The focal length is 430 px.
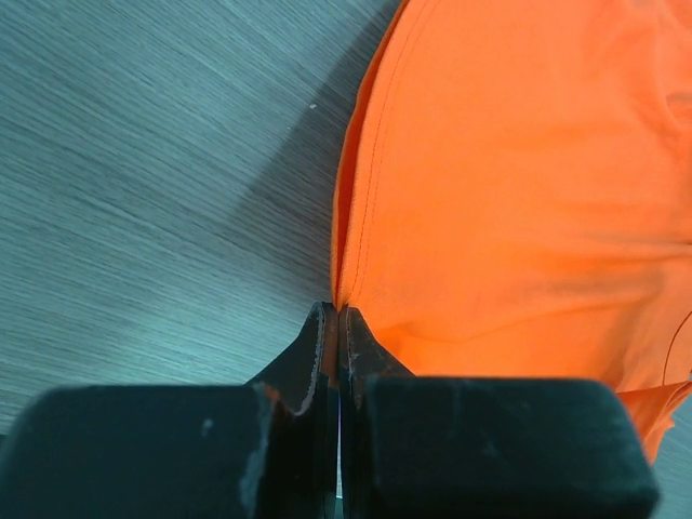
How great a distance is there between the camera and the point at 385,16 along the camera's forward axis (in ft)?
0.790

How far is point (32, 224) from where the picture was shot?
0.185 metres

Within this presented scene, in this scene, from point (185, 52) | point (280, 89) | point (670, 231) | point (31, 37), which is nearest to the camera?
point (31, 37)

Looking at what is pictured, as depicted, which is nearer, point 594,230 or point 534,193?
point 534,193

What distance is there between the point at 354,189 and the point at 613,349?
1.016 feet

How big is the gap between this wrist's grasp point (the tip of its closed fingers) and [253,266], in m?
0.100

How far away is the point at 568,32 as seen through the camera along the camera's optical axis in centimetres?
29.2

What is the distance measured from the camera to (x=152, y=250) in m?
0.210

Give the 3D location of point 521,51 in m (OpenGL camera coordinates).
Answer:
(0.115, 0.138, -0.276)

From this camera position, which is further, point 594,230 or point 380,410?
point 594,230

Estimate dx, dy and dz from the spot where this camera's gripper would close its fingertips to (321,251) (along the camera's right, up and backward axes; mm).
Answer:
(-12, 24, -103)

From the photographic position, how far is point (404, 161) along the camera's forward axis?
0.253 m

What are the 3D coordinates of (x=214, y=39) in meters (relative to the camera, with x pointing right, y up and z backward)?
(-0.064, 0.107, -0.203)

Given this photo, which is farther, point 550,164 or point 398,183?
point 550,164

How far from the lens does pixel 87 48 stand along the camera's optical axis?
181 mm

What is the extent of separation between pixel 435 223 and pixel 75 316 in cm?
20.4

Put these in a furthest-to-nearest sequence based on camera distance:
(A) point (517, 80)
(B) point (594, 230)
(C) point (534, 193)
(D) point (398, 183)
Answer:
(B) point (594, 230)
(C) point (534, 193)
(A) point (517, 80)
(D) point (398, 183)

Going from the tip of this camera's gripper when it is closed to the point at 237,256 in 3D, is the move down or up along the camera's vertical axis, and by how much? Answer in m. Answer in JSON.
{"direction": "up", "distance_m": 0.021}

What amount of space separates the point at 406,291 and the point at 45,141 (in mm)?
200

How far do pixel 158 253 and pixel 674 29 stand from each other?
16.93 inches

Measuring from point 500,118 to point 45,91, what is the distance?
250 millimetres

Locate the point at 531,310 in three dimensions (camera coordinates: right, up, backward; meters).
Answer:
(0.139, -0.037, -0.319)

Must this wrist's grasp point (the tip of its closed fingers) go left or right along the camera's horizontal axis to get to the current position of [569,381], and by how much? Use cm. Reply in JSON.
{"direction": "right", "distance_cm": 2.2}

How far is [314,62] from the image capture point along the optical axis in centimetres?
22.7

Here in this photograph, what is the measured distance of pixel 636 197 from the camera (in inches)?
14.34

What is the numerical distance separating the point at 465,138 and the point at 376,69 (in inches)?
2.87

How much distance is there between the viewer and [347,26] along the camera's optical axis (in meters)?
0.232
